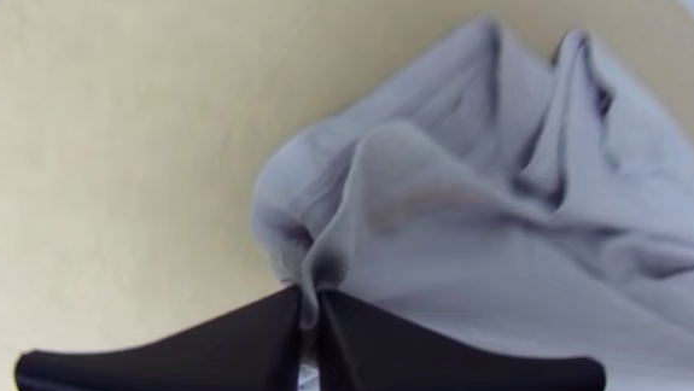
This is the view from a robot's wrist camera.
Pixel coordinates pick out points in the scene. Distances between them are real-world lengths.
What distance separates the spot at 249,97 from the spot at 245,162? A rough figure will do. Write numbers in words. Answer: Three centimetres
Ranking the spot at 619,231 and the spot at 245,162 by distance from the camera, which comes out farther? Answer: The spot at 619,231
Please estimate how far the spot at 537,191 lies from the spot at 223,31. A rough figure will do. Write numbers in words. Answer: Sixteen centimetres
